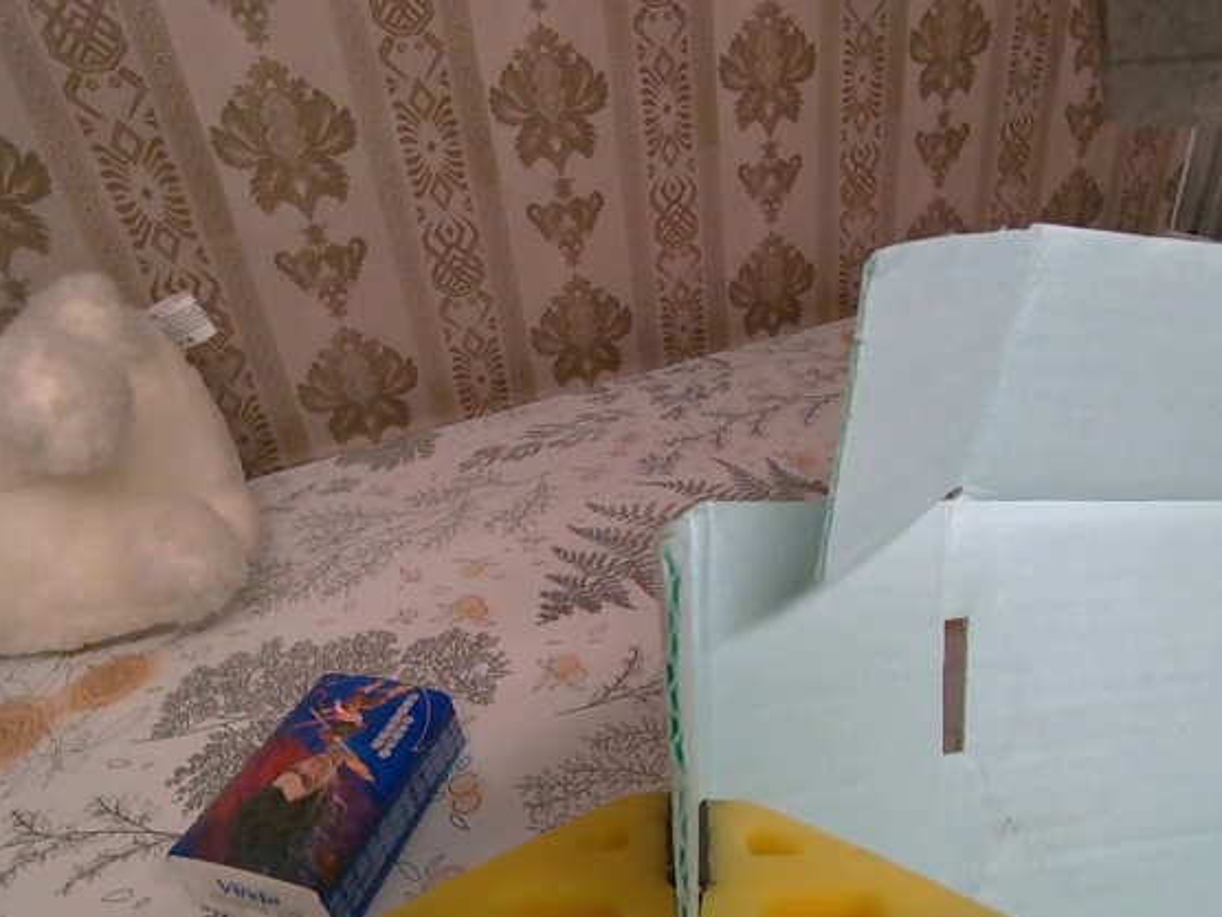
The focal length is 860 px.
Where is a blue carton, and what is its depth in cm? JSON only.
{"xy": [295, 847], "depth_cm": 23.1}
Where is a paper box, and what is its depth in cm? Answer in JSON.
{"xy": [1139, 407], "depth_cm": 11.8}
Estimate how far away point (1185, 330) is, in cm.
11.3
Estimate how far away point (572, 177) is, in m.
0.50
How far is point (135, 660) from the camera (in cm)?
34.6
